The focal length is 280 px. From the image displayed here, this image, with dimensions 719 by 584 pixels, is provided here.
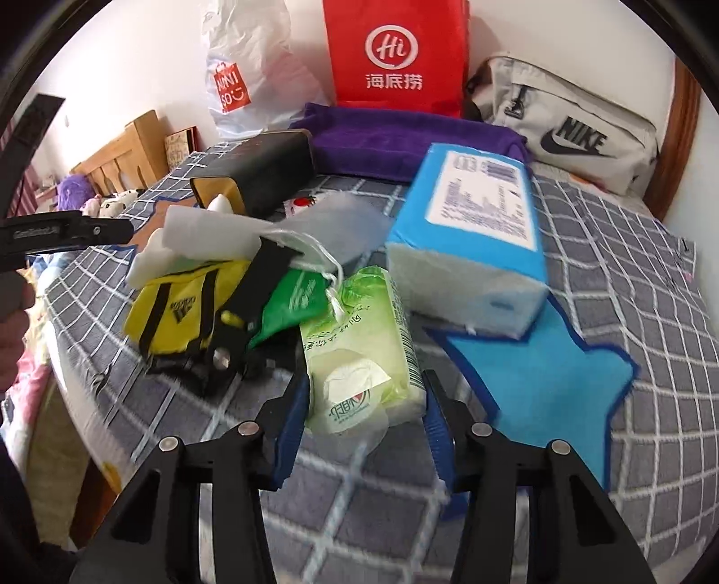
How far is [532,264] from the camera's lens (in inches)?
4.83

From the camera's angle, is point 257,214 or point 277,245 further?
point 257,214

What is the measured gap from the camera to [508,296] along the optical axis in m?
0.134

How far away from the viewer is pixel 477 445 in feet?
0.221

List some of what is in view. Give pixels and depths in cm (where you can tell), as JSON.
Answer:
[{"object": "blue tissue pack", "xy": [477, 234], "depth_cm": 13.5}, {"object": "grey drawstring bag", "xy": [346, 225]}, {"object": "blue star", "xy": [548, 382], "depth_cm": 13.5}, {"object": "green wet-wipe pack", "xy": [364, 355], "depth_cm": 10.2}, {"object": "green packet", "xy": [295, 301], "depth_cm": 14.5}]

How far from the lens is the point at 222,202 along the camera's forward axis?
20.3 centimetres

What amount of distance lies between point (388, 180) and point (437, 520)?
30.0 cm

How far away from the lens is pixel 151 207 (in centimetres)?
31.1

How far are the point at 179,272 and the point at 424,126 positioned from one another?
407mm

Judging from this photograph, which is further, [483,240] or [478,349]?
[478,349]

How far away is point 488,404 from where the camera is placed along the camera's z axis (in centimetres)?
13.4

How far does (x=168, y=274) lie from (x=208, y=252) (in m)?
0.055

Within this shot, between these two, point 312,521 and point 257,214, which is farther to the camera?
point 257,214

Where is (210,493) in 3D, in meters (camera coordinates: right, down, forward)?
(-0.086, 0.105, 0.110)

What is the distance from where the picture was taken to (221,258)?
17.0cm

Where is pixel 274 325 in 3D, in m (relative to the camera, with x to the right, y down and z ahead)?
(-0.049, 0.011, 0.143)

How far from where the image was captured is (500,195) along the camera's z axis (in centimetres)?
15.8

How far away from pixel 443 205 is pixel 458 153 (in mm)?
90
